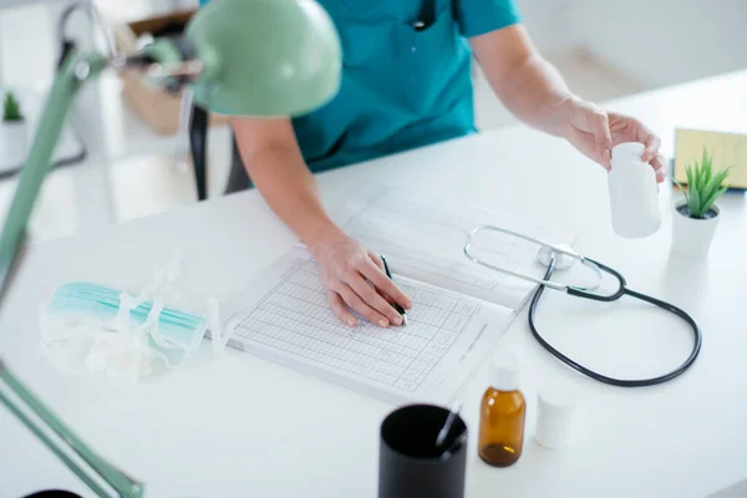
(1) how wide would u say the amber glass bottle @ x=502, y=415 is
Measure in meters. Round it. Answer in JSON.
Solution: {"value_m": 0.04}
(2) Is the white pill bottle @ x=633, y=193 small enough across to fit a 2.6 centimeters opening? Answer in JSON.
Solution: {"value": false}
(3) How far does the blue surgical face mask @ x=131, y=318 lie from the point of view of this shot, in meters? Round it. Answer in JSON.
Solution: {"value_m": 1.30}
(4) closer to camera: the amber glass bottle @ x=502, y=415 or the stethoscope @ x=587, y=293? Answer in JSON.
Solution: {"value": "amber glass bottle"}
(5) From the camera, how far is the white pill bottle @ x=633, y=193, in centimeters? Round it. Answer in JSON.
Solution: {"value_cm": 131}
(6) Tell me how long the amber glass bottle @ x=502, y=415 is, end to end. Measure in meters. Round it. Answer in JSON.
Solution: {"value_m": 0.10}
